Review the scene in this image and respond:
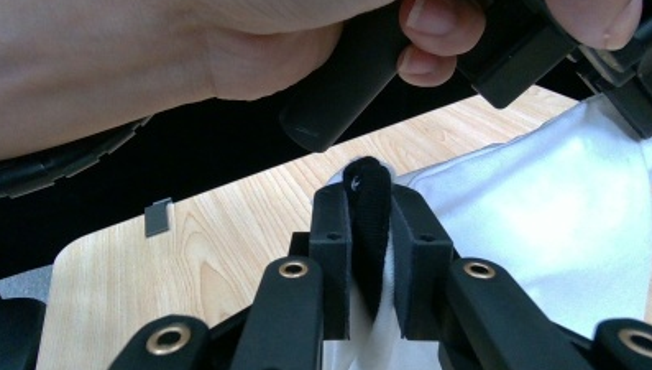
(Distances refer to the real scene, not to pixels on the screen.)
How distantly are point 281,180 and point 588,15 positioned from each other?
31.7 centimetres

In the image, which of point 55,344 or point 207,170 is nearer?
point 55,344

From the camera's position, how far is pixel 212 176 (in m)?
1.048

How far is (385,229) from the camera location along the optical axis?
95 millimetres

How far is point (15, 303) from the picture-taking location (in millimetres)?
284

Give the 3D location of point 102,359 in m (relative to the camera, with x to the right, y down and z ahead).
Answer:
(-0.153, 0.119, 0.242)

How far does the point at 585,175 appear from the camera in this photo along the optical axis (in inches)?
5.38

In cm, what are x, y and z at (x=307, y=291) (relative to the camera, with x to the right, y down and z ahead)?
(-0.3, 2.0, 6.5)

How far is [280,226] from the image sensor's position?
0.326m

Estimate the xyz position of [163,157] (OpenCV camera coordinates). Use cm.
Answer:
(-45.6, -7.8, 100.5)

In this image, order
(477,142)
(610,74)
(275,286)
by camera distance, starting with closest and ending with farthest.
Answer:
(275,286) < (610,74) < (477,142)

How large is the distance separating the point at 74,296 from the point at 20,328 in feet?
0.121

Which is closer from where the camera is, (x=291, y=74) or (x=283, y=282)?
(x=283, y=282)

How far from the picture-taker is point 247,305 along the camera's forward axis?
263 mm

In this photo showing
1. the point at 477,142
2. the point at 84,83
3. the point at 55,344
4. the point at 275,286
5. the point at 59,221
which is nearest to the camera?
the point at 275,286

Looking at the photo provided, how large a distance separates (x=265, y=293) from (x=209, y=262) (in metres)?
0.255

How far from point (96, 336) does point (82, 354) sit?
13 mm

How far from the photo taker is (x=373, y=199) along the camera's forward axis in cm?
9.9

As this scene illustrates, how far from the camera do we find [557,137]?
0.457 ft

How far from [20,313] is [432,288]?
1.105 ft

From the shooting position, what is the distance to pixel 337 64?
0.392 feet

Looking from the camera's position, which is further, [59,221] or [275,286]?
[59,221]
